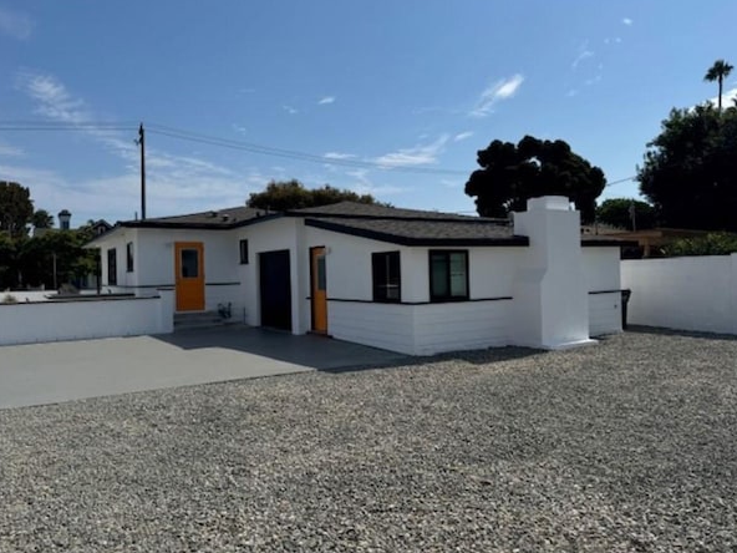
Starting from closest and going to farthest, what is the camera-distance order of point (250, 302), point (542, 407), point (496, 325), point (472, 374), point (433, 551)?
point (433, 551) < point (542, 407) < point (472, 374) < point (496, 325) < point (250, 302)

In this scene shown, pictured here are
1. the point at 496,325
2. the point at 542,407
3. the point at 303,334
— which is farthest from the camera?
the point at 303,334

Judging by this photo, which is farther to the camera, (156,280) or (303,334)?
(156,280)

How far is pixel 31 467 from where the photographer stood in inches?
181

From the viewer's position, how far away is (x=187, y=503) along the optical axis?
376 cm

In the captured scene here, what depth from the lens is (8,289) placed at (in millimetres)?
30223

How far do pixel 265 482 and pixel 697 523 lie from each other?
2925 millimetres

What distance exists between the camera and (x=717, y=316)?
12548mm

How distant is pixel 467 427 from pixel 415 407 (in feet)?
3.04

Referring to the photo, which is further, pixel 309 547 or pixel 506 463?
pixel 506 463

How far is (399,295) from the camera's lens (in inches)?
412

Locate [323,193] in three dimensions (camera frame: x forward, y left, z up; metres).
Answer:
(37.46, 3.14, 5.73)

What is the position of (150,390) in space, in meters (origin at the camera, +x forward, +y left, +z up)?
(7.48, 3.01, -1.57)

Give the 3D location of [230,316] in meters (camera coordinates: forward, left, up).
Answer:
(16.65, 4.22, -1.25)

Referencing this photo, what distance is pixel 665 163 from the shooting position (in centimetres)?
3069

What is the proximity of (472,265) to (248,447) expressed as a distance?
6901mm

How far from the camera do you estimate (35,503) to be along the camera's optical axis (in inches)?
152

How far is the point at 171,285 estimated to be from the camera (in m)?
16.2

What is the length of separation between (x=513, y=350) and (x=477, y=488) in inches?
269

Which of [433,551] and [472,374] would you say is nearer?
[433,551]

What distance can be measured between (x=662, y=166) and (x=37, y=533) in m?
34.2

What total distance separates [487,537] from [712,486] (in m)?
1.90

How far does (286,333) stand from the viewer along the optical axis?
13.8 m
